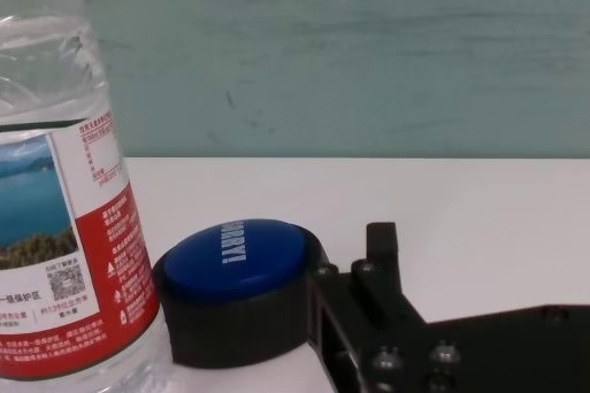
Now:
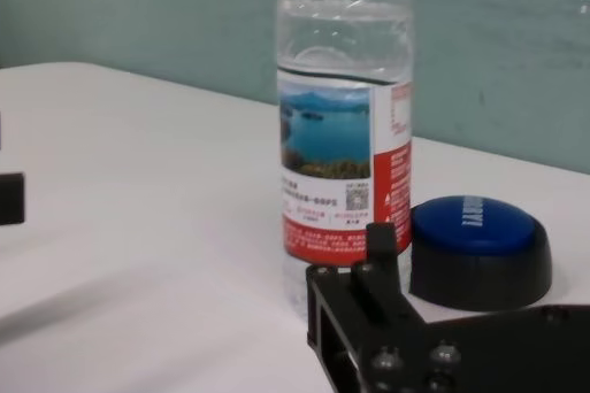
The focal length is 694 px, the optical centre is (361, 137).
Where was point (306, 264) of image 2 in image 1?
[19, 383]
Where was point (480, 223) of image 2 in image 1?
[243, 256]
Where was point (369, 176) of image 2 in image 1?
[76, 248]
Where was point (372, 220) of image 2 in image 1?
[95, 301]
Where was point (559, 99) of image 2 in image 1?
[311, 85]
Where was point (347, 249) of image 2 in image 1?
[70, 349]
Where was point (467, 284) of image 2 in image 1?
[242, 334]
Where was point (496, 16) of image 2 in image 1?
[224, 8]
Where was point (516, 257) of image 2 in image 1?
[293, 286]
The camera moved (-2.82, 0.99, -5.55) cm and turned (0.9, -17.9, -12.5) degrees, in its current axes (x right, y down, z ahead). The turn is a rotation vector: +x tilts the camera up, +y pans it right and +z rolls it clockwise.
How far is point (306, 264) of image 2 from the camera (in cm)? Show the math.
In image 1: (19, 383)
Lens distortion: small
Without the rotation = (19, 383) rotated by (-0.9, 17.9, 12.5) degrees = (217, 319)
Shift in x = 217 − 306 = -89 px
Pixels from centre = 217 − 361 = -144 px
Depth = (focal length × move right − pixels from centre × move ahead) ÷ shift = (694 × (-2.82) − (-144) × (-5.55)) ÷ (-89) = (-1957.08 − 799.2) ÷ (-89) = -2756.28 ÷ (-89) = 31.0 cm
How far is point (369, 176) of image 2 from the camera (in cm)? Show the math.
In image 1: (76, 248)
Lens distortion: small
Without the rotation = (76, 248) rotated by (-0.9, 17.9, 12.5) degrees = (289, 213)
Shift in x = 289 − 369 = -80 px
Pixels from centre = 289 − 361 = -72 px
Depth = (focal length × move right − pixels from centre × move ahead) ÷ shift = (694 × (-2.82) − (-72) × (-5.55)) ÷ (-80) = (-1957.08 − 399.6) ÷ (-80) = -2356.68 ÷ (-80) = 29.5 cm
